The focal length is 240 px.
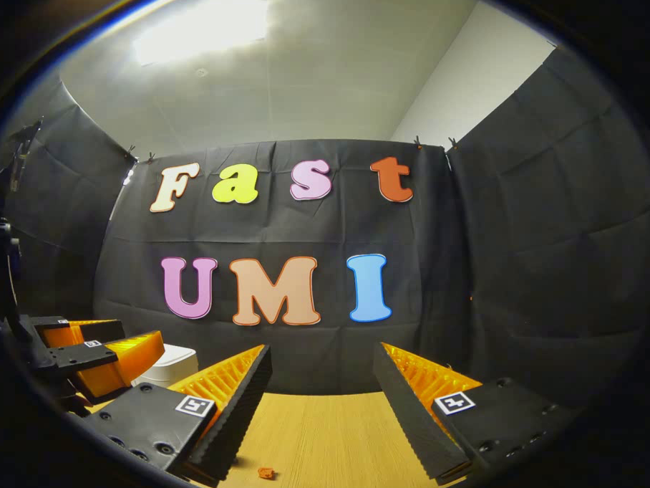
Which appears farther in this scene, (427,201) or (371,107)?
(371,107)

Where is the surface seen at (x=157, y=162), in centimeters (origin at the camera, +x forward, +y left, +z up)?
(118.5, 109.2, 64.4)

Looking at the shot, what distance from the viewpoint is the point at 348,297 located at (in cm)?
87.8

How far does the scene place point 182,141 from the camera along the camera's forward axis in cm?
241.2

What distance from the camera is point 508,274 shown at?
0.708m

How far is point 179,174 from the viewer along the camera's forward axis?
3.727 feet

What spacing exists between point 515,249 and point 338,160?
37.08 inches

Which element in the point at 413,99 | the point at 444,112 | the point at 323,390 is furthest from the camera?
the point at 413,99

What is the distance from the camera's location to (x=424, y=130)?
70.02 inches

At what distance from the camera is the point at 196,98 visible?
1831 millimetres

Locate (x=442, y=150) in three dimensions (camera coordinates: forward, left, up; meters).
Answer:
(1.201, -0.701, 0.649)

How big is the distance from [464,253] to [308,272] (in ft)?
2.317

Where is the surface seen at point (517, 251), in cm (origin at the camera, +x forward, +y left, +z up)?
(68.4, -73.8, -1.1)

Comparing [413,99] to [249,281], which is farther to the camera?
[413,99]

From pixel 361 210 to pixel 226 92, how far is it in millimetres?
2241

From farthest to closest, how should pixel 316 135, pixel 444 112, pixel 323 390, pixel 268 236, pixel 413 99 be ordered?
pixel 316 135
pixel 413 99
pixel 444 112
pixel 268 236
pixel 323 390

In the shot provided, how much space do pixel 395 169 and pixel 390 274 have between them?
0.618 m

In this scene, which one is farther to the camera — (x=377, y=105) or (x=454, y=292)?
(x=377, y=105)

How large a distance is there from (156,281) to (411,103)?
2982mm

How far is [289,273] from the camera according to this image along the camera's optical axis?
92.0cm

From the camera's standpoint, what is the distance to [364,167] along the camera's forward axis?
112.6 cm

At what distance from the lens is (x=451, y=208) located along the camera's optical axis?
3.384 ft

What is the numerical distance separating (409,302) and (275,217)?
69.8cm
